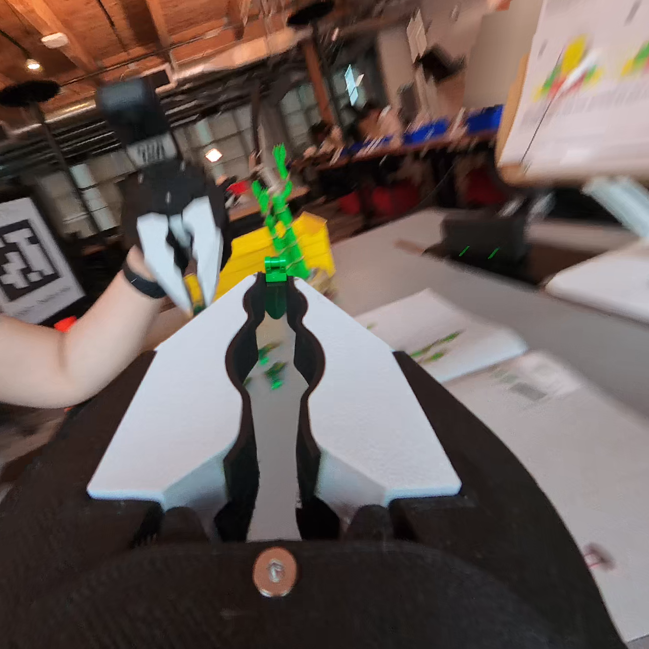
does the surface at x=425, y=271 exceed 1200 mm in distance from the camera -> no
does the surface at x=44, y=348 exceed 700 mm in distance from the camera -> no
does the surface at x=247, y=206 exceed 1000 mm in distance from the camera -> yes
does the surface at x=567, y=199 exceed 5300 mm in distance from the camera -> no
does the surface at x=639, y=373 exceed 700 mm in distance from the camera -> no
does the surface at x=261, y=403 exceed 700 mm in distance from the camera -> no
